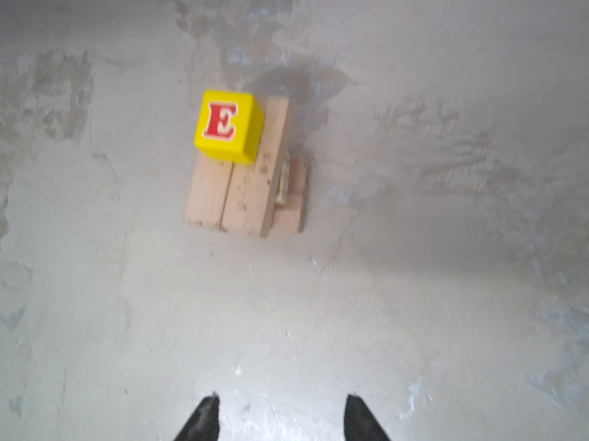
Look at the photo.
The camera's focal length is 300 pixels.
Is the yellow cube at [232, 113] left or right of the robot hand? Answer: It's left for the yellow cube at [232, 113].
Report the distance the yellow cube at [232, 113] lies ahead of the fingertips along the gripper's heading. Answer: That'd be 10.4 cm.
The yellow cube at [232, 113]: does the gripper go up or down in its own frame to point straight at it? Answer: It's up in the gripper's frame.
